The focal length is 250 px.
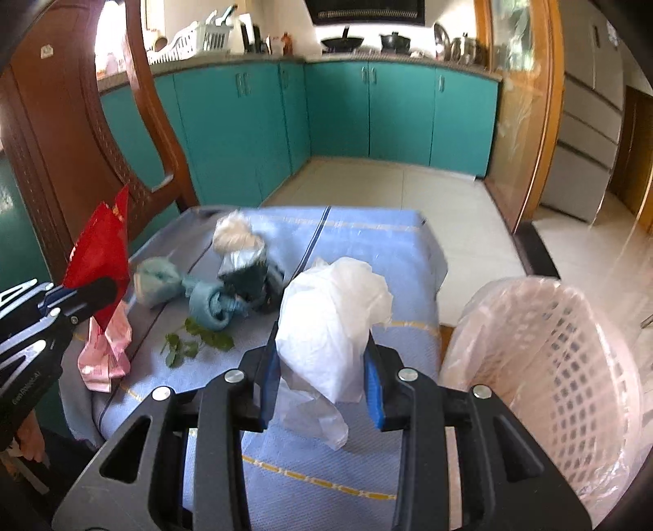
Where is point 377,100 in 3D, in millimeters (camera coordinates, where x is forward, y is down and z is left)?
(1317, -1037, -340)

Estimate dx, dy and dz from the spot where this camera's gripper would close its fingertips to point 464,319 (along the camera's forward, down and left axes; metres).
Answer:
(0.043, 0.006, -0.110)

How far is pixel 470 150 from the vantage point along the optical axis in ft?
4.37

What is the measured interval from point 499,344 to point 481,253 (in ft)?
2.88

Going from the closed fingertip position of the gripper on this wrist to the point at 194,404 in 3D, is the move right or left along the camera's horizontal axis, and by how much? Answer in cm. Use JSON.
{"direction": "left", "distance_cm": 4.4}

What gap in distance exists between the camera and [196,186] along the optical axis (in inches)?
29.75

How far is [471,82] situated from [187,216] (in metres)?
1.66

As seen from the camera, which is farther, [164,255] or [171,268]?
[164,255]

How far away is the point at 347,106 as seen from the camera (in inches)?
55.03

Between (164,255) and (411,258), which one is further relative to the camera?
(164,255)

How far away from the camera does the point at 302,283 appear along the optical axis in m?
0.10

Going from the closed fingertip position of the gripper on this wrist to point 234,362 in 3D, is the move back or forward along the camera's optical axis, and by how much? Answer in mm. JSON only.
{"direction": "forward", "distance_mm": 83}

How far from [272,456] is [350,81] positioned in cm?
173.4

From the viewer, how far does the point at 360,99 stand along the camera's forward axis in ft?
4.41

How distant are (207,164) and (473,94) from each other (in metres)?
1.54

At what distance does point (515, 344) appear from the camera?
0.744 feet

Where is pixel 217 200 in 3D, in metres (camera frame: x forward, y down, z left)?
(0.883, -0.248, 0.406)

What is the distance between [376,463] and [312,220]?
325mm

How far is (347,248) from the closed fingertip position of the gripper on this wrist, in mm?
201

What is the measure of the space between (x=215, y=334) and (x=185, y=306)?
0.07 meters

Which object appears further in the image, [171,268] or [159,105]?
[159,105]

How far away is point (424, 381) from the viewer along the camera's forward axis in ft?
0.23

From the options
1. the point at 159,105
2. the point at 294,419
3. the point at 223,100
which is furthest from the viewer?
the point at 223,100

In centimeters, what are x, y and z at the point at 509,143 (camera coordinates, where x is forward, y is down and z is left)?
(101.4, -69.5, -106.1)

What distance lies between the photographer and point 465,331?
16.2cm

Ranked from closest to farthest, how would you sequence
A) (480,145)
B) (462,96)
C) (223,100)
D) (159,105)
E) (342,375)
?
(342,375) → (159,105) → (223,100) → (462,96) → (480,145)

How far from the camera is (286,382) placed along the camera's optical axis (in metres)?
0.10
